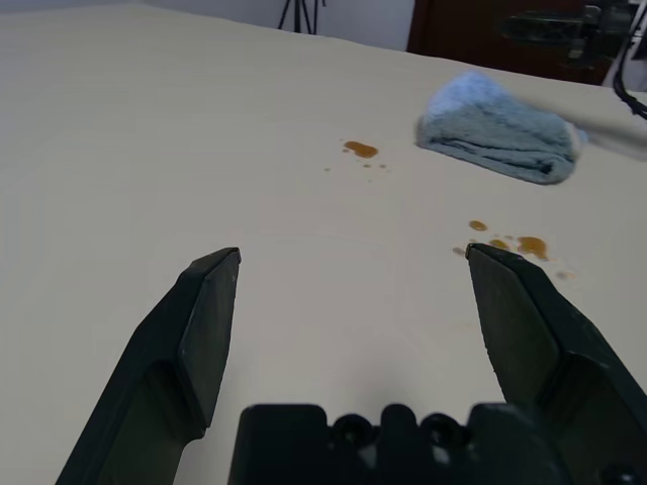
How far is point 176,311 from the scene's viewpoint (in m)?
0.085

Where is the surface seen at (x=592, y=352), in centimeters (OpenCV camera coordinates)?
(5.2, 2.1, 7.7)

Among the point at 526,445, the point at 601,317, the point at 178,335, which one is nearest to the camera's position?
the point at 526,445

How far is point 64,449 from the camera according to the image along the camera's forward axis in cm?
14.5

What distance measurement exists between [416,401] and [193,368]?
12.8 centimetres

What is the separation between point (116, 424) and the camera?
0.064 metres

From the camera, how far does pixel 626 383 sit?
0.071 meters

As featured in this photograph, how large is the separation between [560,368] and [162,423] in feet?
0.260

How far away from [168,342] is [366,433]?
0.042 meters

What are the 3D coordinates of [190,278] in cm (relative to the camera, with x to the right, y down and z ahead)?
(-3.3, 0.9, 9.5)

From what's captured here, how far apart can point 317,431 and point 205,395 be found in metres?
0.037

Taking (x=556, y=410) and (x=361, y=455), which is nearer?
(x=361, y=455)

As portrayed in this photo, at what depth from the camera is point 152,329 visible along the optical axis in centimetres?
8.1

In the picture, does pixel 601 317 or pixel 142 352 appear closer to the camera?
pixel 142 352

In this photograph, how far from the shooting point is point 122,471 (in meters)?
0.063

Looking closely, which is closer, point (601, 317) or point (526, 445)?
point (526, 445)

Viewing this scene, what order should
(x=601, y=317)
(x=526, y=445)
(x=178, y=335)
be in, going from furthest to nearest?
(x=601, y=317)
(x=178, y=335)
(x=526, y=445)

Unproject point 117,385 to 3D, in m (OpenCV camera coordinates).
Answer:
(-0.037, 0.025, 0.070)

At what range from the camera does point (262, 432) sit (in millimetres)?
62

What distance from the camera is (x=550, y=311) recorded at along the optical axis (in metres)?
0.087

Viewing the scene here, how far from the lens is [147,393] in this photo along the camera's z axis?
0.072 m

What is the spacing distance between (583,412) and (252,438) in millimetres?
63

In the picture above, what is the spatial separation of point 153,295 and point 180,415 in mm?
145
